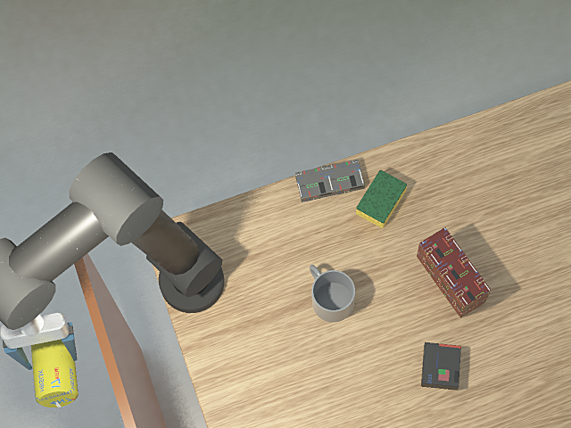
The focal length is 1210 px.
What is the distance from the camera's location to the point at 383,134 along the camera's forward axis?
11.829 ft

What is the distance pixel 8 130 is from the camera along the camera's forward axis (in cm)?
364.9

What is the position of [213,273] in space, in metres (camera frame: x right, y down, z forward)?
(-0.142, 0.118, 2.408)

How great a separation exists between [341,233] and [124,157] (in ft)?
3.99

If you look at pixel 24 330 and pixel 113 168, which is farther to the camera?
pixel 24 330

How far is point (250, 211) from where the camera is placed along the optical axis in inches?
101.96

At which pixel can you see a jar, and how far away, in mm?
(53, 374), 2191 mm

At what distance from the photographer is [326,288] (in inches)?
99.16

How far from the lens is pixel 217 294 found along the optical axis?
249.2 centimetres

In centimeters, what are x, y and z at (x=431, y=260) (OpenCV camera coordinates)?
(29.5, 9.5, 245.3)

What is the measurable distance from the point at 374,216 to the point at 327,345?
288 mm

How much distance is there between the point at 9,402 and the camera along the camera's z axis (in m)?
3.35

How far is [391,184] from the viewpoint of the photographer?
256.3 cm

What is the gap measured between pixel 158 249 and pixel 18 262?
28.6 centimetres

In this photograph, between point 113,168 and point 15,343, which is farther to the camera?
point 15,343

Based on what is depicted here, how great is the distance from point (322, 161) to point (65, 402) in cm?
153.4

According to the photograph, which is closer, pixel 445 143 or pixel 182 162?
pixel 445 143

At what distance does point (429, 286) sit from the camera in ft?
8.26
